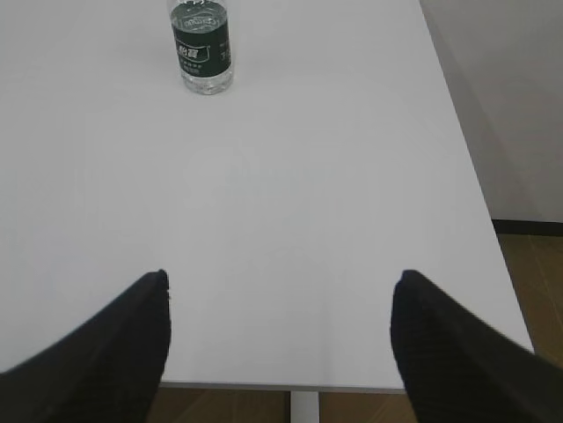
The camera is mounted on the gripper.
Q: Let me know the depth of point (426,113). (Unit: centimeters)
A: 49.1
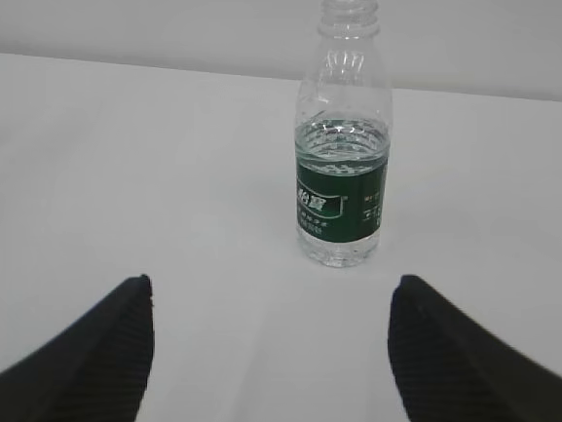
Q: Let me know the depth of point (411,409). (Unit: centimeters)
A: 10.9
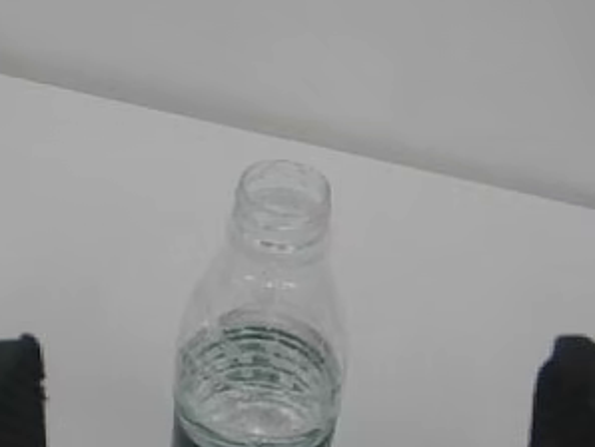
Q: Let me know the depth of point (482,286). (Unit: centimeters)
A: 53.6
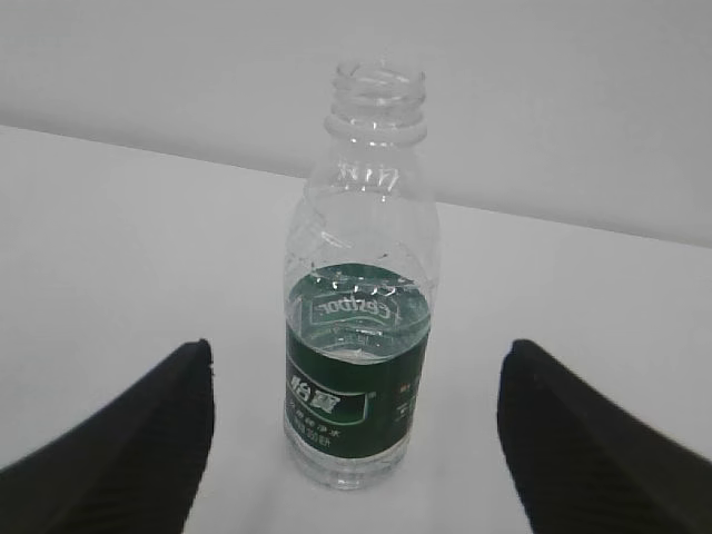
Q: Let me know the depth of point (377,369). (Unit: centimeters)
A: 19.5
